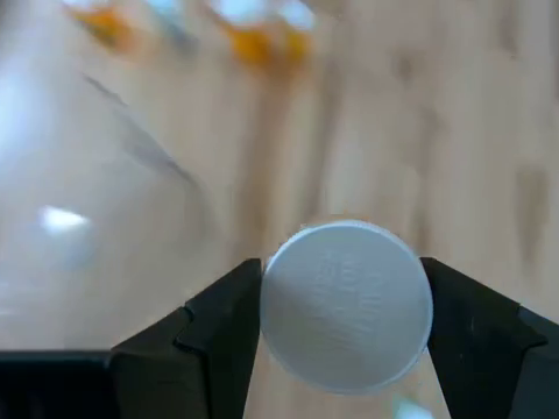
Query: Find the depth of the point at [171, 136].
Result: Around 40.1 cm
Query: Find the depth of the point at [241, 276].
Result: Around 9.1 cm
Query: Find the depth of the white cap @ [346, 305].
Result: Around 9.8 cm
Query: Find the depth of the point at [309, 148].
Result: Around 38.4 cm
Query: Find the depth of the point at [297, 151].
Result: Around 38.4 cm
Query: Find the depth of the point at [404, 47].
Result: Around 40.3 cm
